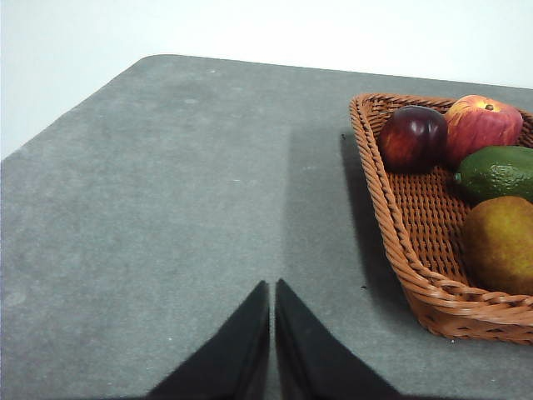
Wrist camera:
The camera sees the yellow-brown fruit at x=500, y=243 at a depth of 0.251m.
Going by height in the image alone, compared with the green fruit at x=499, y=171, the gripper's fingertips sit lower.
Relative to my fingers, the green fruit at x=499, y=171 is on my right.
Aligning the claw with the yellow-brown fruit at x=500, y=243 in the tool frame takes 0.149m right and 0.044m down.
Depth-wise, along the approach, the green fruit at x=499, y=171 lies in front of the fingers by 0.194m.
